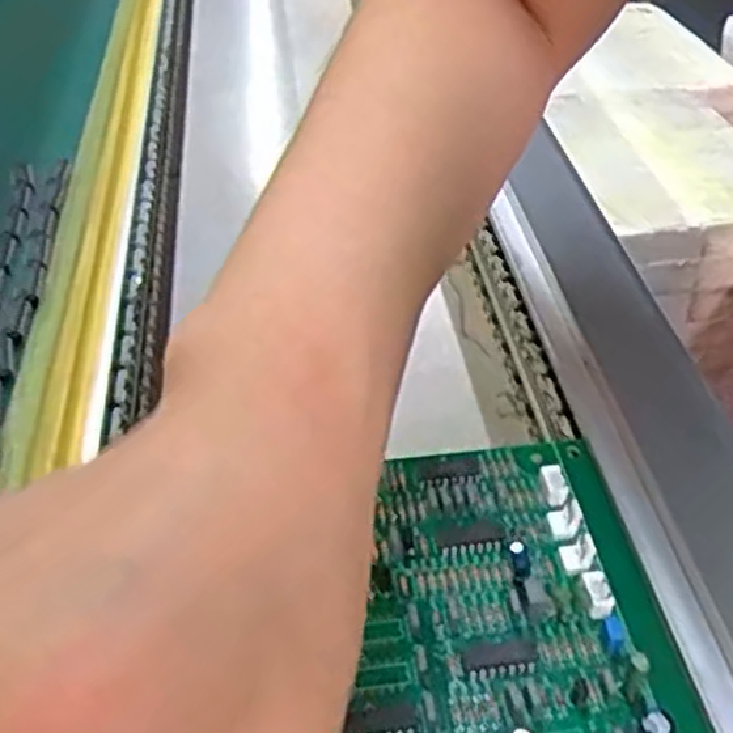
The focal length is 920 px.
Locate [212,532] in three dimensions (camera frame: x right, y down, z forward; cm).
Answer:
(-2.4, 2.6, 14.9)

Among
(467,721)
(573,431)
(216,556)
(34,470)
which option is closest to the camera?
(216,556)

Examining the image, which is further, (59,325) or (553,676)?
(59,325)

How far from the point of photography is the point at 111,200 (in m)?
0.398

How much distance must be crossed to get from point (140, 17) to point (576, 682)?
466mm

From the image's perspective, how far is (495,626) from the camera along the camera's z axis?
0.250 metres

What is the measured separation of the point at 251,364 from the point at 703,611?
5.77 inches

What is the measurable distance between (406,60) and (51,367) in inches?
6.08

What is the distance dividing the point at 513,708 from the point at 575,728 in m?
0.015

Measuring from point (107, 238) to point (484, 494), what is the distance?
19.1cm

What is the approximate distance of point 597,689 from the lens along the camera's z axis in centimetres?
23.6

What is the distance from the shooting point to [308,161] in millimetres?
234

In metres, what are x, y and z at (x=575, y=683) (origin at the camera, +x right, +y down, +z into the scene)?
(0.053, 0.079, 0.237)

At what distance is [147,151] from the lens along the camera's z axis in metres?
0.449

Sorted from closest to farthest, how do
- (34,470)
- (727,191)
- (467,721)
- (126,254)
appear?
(467,721) → (34,470) → (126,254) → (727,191)

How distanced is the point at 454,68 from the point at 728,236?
2.146 ft

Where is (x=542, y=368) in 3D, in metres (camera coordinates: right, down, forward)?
(0.064, 0.000, 0.332)

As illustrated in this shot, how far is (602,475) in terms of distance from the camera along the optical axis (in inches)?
11.46

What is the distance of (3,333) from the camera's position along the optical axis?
12.34 inches

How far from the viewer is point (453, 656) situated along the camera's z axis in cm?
24.4

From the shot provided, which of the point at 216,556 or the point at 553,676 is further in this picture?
the point at 553,676

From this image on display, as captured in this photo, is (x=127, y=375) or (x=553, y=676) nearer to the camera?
(x=553, y=676)

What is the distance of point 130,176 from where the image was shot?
424mm
